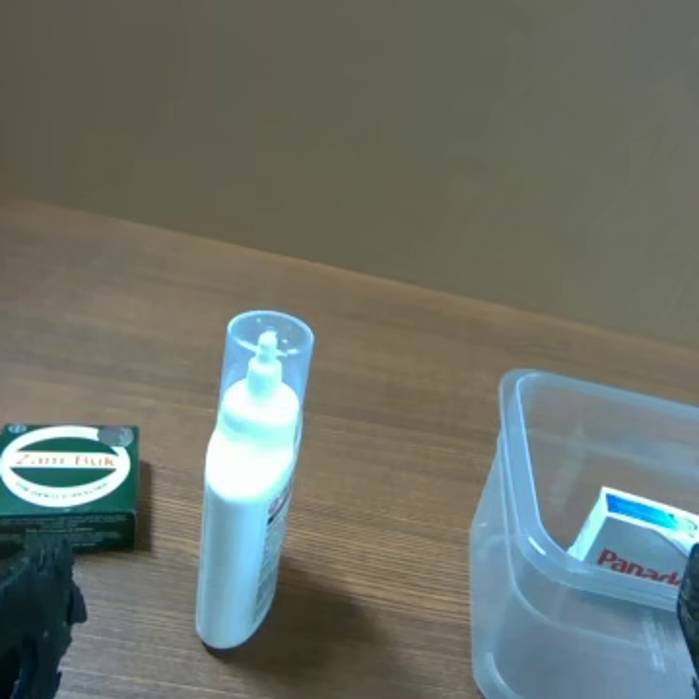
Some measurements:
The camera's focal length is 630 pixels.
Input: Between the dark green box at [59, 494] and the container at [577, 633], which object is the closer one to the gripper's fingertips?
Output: The container
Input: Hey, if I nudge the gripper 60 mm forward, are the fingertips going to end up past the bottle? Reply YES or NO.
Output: NO
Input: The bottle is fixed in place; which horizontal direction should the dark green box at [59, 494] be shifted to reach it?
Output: Right
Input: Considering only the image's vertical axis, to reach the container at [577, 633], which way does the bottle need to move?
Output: Down
